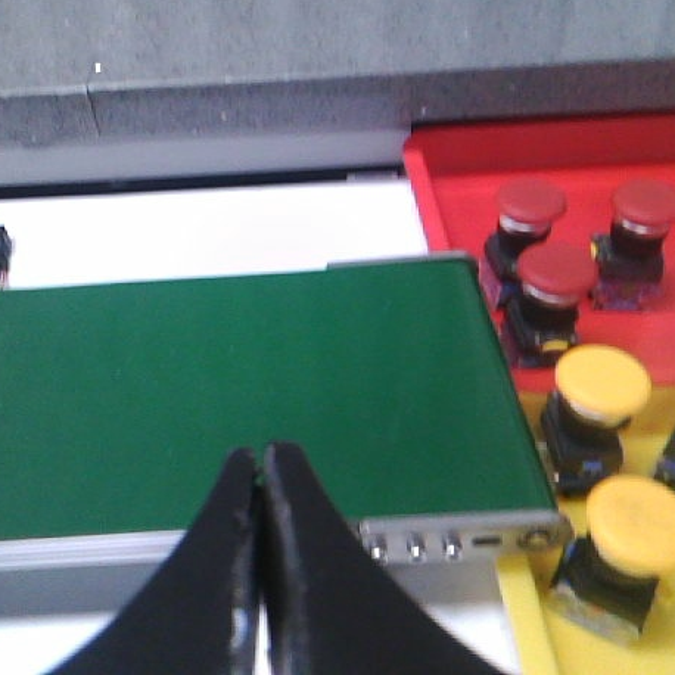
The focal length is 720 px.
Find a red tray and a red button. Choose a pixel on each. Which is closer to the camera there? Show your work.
Red tray: pixel (459, 165), depth ≈ 54.0 cm
Red button: pixel (534, 202), depth ≈ 40.4 cm
Compare the depths: 40.4 < 54.0
Answer: red button
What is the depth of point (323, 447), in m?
0.31
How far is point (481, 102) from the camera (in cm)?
49.5
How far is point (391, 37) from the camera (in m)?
0.52
